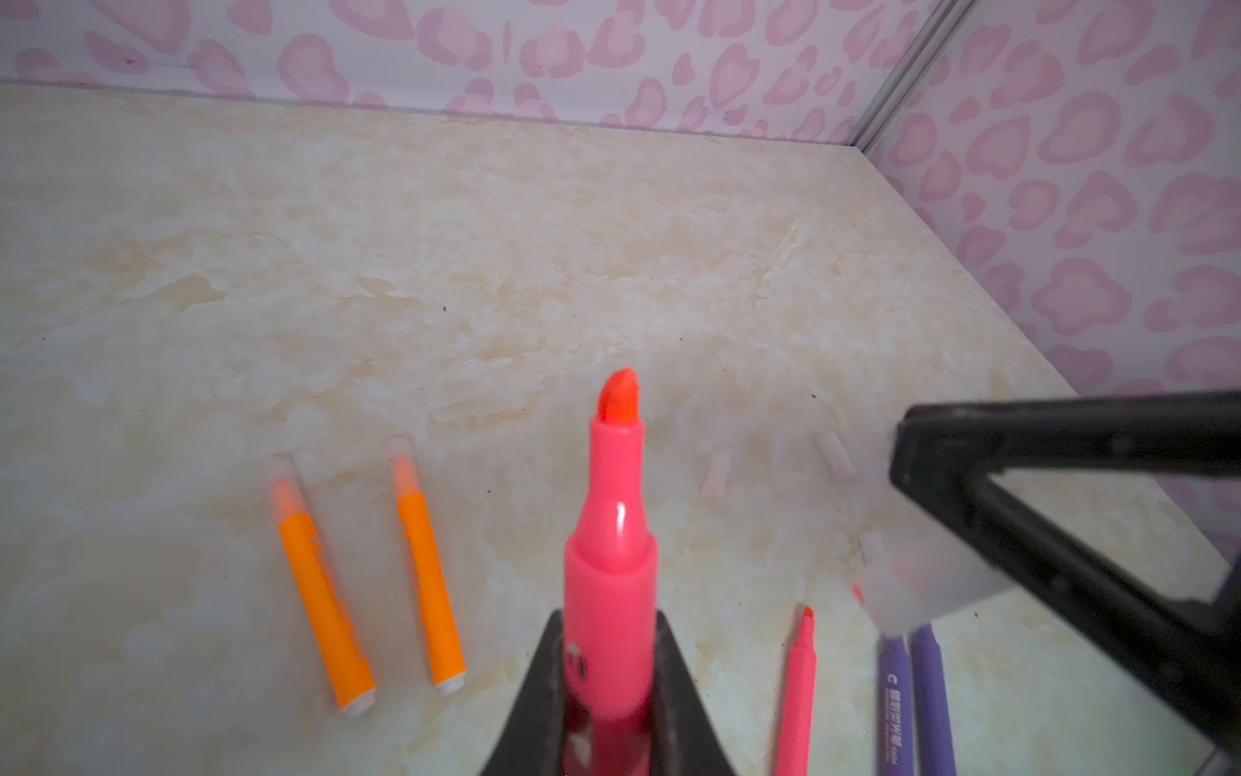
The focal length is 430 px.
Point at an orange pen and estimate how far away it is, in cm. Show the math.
Pixel: (346, 667)
Edge pixels: (272, 457), (363, 712)
Apparent span = sqrt((363 - 272)**2 + (712 - 457)**2) = 271 px
Actual span ~ 14.1 cm
Depth = focal length * actual span / apparent span = 430 * 14.1 / 271 = 22.4 cm
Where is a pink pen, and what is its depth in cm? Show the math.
Pixel: (609, 551)
Edge pixels: (565, 571), (656, 573)
Apparent span = sqrt((656 - 565)**2 + (573 - 571)**2) = 91 px
Actual span ~ 1.4 cm
Depth = focal length * actual span / apparent span = 430 * 1.4 / 91 = 6.6 cm
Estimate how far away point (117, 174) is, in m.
0.328
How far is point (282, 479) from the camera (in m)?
0.249
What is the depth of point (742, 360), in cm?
39.5
